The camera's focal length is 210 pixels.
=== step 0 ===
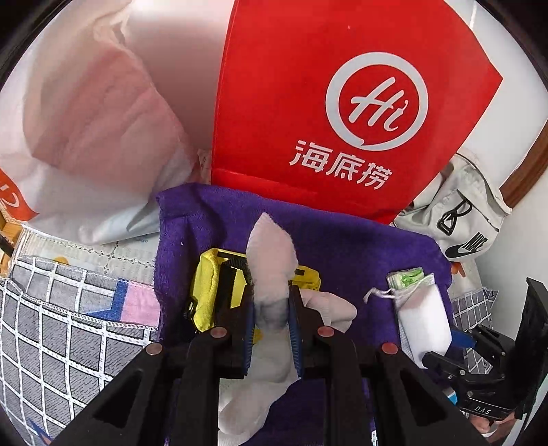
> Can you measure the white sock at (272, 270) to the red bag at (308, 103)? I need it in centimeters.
11.3 cm
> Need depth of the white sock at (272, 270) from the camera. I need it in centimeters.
11.8 cm
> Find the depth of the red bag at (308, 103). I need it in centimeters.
12.1 cm
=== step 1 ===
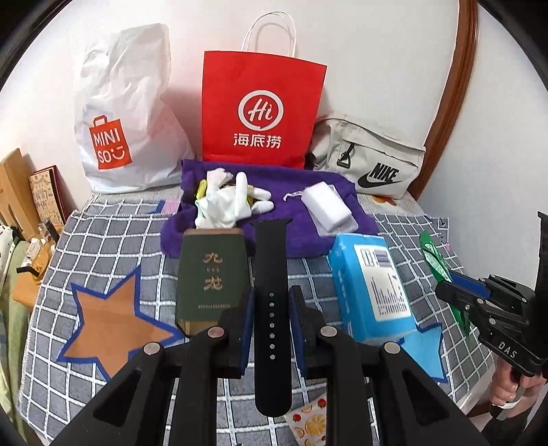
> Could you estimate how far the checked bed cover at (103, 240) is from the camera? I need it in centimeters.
27.4 cm
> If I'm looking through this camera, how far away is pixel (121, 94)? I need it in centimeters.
20.2 cm
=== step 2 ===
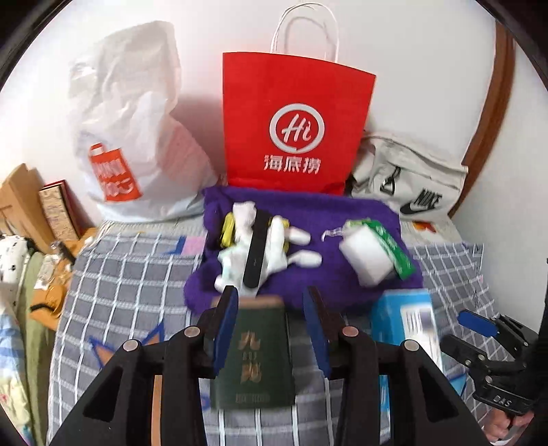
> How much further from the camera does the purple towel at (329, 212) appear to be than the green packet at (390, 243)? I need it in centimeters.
6.9 cm
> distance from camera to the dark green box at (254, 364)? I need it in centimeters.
16.9 cm
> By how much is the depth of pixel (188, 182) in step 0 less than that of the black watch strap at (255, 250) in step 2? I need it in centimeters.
8.6 cm
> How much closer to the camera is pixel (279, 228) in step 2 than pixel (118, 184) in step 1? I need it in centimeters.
5.6 cm
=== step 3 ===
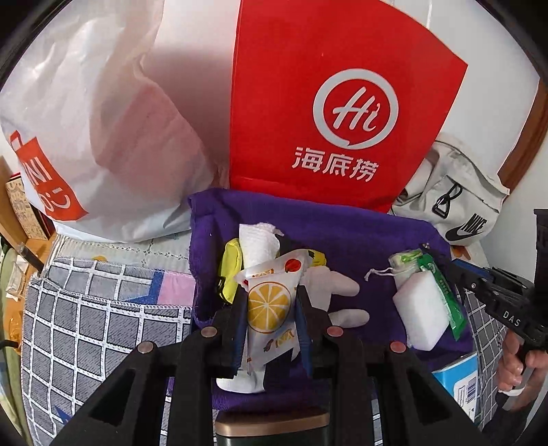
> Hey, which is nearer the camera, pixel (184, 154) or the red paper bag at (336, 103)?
The red paper bag at (336, 103)
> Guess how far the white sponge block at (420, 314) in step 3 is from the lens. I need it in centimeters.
16.6 cm
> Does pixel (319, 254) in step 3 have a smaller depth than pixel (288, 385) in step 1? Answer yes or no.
No
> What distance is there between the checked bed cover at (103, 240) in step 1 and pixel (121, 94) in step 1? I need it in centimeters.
24.0 cm
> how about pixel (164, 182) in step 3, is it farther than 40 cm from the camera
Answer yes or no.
No
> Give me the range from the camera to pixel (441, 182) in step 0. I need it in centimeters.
20.4 cm
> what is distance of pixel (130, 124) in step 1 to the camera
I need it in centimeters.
23.8 cm
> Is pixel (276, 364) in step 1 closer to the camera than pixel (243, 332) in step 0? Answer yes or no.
No
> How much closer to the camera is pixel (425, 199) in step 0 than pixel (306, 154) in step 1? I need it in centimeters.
24.2 cm
